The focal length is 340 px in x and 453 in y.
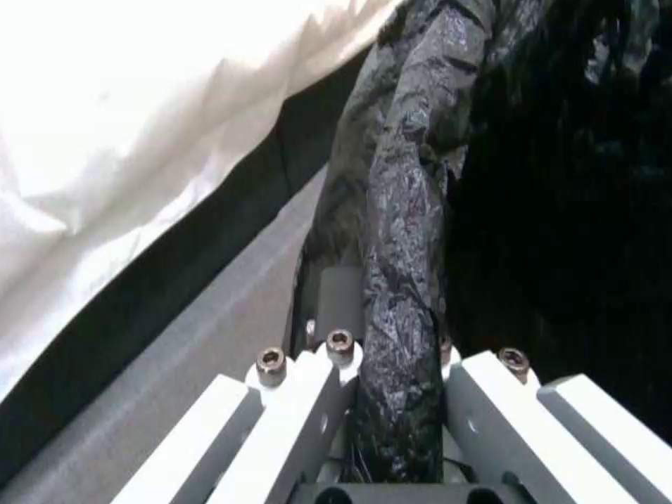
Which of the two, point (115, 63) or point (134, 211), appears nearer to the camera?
point (115, 63)

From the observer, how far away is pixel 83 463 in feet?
0.955

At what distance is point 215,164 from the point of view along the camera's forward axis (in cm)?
31.1

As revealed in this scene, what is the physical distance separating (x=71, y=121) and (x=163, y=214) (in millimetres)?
95

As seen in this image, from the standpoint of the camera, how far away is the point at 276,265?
1.385 ft

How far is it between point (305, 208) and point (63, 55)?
300 millimetres

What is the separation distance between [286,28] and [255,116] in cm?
6.6

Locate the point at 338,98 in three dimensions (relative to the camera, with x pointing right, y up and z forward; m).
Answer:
(0.004, 0.165, 0.494)

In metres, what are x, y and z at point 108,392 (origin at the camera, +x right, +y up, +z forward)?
(-0.209, -0.097, 0.313)

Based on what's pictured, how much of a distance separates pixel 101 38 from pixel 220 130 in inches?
4.10

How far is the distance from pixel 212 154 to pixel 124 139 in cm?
8.7

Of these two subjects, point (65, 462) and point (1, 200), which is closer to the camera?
point (1, 200)

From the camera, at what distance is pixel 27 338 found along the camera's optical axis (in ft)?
0.701

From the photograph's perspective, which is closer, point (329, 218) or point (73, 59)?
point (329, 218)

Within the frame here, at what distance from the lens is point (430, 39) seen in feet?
0.414

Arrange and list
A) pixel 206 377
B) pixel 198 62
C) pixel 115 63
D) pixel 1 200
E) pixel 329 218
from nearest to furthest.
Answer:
pixel 329 218 < pixel 1 200 < pixel 115 63 < pixel 198 62 < pixel 206 377

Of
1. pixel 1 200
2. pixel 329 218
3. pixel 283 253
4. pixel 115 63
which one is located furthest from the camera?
pixel 283 253

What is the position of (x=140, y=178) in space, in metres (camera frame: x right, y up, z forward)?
(-0.141, 0.039, 0.246)

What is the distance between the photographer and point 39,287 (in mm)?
217

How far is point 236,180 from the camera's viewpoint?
371 millimetres

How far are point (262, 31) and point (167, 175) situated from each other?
11.9cm

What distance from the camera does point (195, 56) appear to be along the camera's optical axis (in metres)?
0.247

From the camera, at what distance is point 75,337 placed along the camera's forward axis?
0.280m
